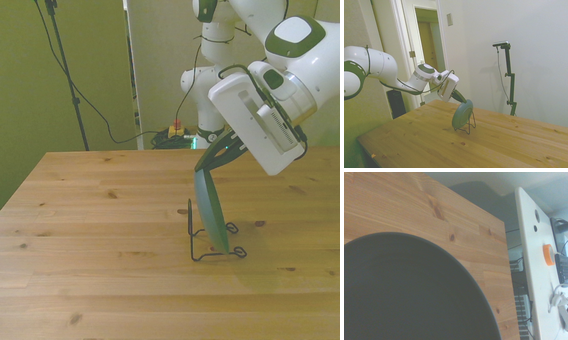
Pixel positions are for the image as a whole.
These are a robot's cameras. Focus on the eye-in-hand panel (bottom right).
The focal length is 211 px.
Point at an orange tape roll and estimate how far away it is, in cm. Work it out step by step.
Position in the image: (548, 254)
Edge pixels: (546, 244), (551, 265)
Size in pixels = sqrt((551 - 546)**2 + (265 - 244)**2) = 22 px
Actual size ~ 8.7 cm
Distance from the camera = focal length * actual size / size in pixels = 211 * 8.7 / 22 = 83.4 cm
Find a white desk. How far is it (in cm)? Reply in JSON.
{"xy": [533, 259], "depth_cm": 75.7}
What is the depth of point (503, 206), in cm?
100.4
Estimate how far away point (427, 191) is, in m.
0.412
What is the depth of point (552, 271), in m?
0.917
